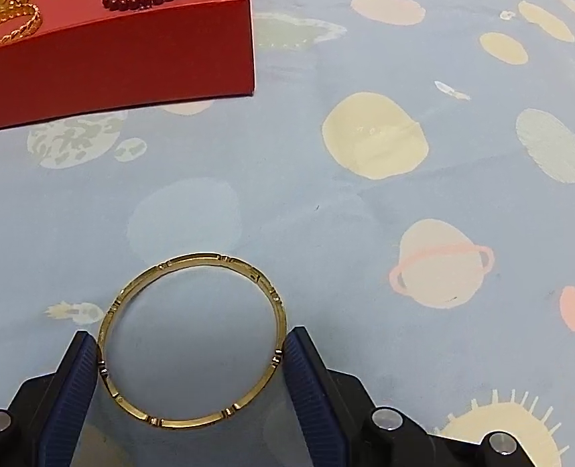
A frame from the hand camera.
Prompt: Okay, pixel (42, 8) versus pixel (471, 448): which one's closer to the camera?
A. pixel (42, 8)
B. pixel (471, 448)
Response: B.

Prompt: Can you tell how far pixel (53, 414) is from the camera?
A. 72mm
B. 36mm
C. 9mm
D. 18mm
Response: A.

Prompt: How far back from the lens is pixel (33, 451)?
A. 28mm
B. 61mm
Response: B.

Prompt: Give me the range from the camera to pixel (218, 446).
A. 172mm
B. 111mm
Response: B.

